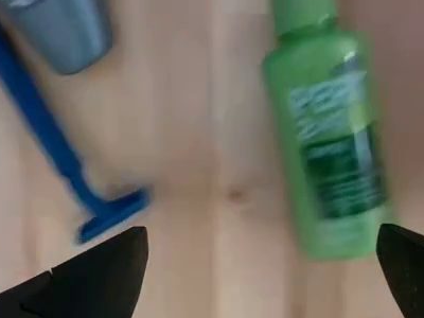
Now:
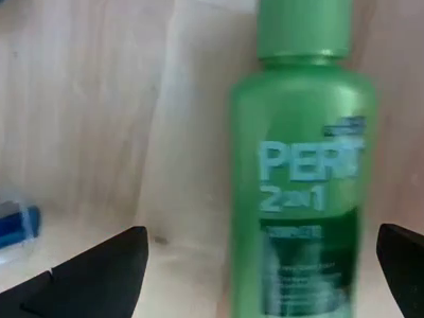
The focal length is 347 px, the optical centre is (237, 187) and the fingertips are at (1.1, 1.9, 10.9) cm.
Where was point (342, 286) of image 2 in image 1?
[378, 185]
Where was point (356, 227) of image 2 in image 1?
[375, 138]
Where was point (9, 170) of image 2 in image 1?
[127, 163]
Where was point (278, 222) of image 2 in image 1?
[313, 145]
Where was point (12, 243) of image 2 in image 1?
[136, 211]
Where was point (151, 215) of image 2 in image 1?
[226, 176]
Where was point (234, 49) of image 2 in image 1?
[259, 39]
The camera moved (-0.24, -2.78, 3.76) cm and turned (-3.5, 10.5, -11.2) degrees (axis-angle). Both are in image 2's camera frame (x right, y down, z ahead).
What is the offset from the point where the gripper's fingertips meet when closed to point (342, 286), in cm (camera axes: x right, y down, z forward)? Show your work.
In image 1: (378, 185)
Lens distortion: small
Without the rotation = (378, 185) rotated by (3.5, -10.5, 11.2) degrees = (309, 185)
Parallax in y = 185 - 286 = -101 px
Pixels from centre = 185 - 187 = -2 px
Depth = (focal length * move down - pixels from centre * move ahead) / parallax = (347 * (-2.78) - (-2) * 3.76) / (-101) = (-964.66 - (-7.52)) / (-101) = -957.14 / (-101) = 9.5 cm
Right of the camera = (x - centre x) * depth / focal length = (342 - 237) * 9.5 / 347 = 2.9 cm
Down from the camera = (y - centre y) * depth / focal length = (286 - 187) * 9.5 / 347 = 2.7 cm
From the fingertips = (right, down, depth) - fingertips = (2.9, 2.7, 9.5) - (1.1, 1.9, 10.9) = (1.8, 0.8, -1.4) cm
If I closed now, would that point be between the fingertips? yes
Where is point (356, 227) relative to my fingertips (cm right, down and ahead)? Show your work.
In image 1: (375, 138)
Lens distortion: small
Without the rotation = (375, 138) rotated by (3.5, -10.5, 11.2) degrees = (315, 140)
Parallax in y = 140 - 227 = -87 px
Pixels from centre = 140 - 187 = -47 px
Depth = (focal length * move down - pixels from centre * move ahead) / parallax = (347 * (-2.78) - (-47) * 3.76) / (-87) = (-964.66 - (-176.72)) / (-87) = -787.94 / (-87) = 9.1 cm
Right of the camera = (x - centre x) * depth / focal length = (356 - 237) * 9.1 / 347 = 3.1 cm
Down from the camera = (y - centre y) * depth / focal length = (227 - 187) * 9.1 / 347 = 1.0 cm
From the fingertips = (right, down, depth) - fingertips = (3.1, 1.0, 9.1) - (1.1, 1.9, 10.9) = (2.0, -0.9, -1.8) cm
If I closed now, would that point be between the fingertips? maybe
